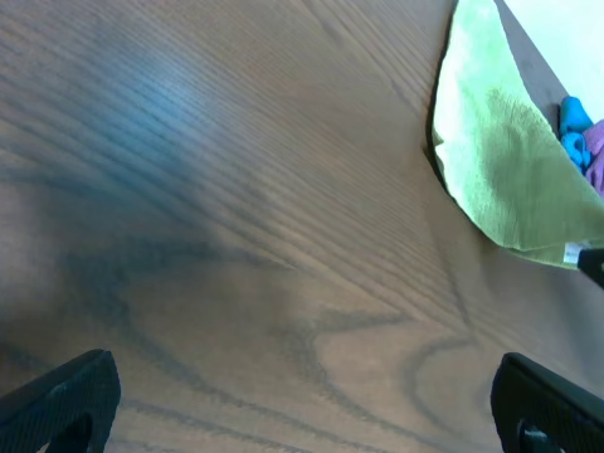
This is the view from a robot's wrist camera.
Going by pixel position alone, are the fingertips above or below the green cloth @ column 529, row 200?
below

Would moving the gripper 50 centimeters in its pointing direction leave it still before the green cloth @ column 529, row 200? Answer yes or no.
no

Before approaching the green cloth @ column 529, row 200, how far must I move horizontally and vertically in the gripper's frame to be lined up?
right: 21.1 centimeters, down: 7.1 centimeters

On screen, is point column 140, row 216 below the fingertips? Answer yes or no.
no

